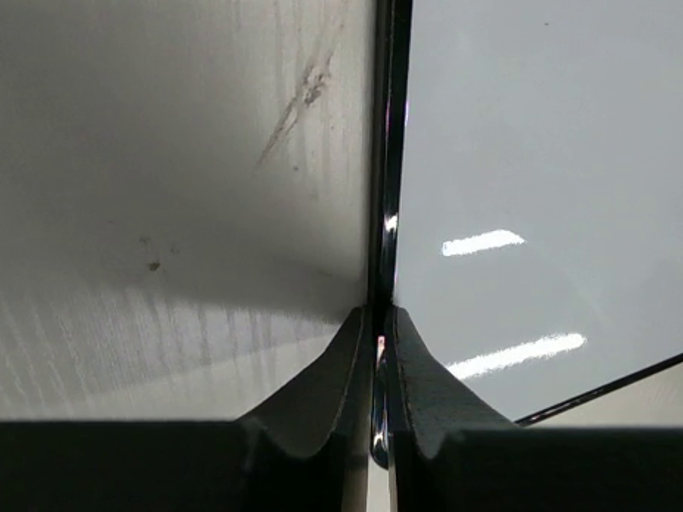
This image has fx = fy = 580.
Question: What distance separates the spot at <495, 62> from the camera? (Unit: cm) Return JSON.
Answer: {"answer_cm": 11.4}

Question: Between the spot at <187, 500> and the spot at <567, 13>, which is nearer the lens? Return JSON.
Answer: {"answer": "spot at <187, 500>"}

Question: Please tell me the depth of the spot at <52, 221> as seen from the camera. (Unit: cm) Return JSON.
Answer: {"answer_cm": 10.6}

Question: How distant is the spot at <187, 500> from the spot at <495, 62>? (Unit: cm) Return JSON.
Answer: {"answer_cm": 10.5}

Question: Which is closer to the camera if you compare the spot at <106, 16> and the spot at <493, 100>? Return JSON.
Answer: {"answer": "spot at <106, 16>"}

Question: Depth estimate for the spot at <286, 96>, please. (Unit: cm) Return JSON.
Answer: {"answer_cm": 10.7}

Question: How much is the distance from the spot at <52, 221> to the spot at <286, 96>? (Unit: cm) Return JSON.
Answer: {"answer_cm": 4.7}

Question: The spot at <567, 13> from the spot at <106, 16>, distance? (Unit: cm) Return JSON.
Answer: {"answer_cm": 8.6}

